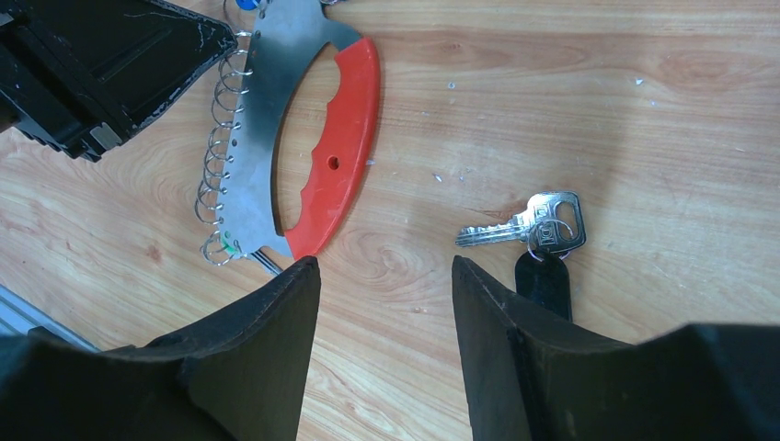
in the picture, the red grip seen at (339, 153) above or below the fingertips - above
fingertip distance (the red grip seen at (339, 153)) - 68 millimeters
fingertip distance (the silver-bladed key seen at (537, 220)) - 69 millimeters
